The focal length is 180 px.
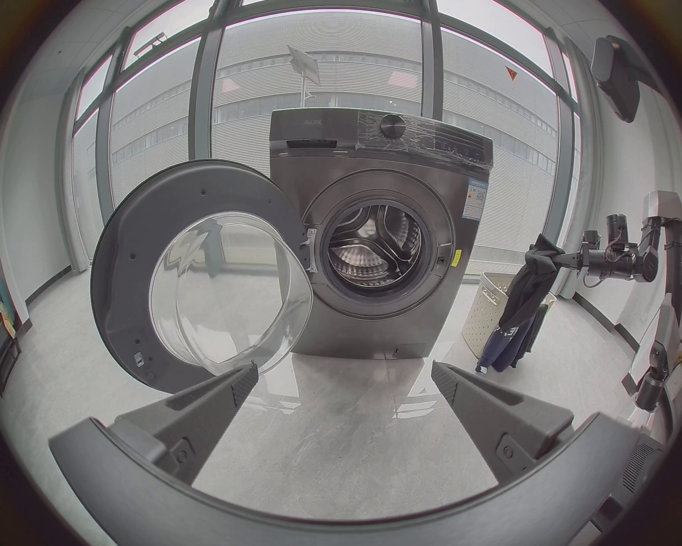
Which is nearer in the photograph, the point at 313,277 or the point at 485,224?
the point at 313,277

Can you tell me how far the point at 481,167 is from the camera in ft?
1.220

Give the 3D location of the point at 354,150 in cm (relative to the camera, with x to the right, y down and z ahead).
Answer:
(3.1, -28.4, 38.2)

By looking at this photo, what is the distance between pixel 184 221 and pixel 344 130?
37.1 centimetres

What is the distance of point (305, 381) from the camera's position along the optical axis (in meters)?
0.625

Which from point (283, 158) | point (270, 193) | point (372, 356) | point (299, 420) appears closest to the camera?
point (270, 193)

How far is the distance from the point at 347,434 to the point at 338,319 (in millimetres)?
378

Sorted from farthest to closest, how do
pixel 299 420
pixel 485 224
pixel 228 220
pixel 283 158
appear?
pixel 485 224, pixel 299 420, pixel 283 158, pixel 228 220

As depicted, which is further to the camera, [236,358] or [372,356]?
[372,356]

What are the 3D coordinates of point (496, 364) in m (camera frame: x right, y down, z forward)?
(0.706, 0.417, 0.625)

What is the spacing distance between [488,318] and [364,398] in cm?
61.0

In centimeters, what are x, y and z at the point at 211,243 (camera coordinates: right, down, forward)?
(-19.9, -4.5, 24.6)

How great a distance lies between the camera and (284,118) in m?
0.348

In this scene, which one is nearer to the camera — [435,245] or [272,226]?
[272,226]

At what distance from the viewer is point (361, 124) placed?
13.86 inches

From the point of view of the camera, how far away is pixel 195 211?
21.1cm

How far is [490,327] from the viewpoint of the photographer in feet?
2.079

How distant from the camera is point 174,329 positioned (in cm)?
21.2

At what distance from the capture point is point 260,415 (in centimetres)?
48.6

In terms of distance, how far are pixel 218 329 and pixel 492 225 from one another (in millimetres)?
1800

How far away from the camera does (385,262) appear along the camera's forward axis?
0.832 meters

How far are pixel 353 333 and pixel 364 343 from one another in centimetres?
7.1

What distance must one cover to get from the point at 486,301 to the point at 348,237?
0.671 meters
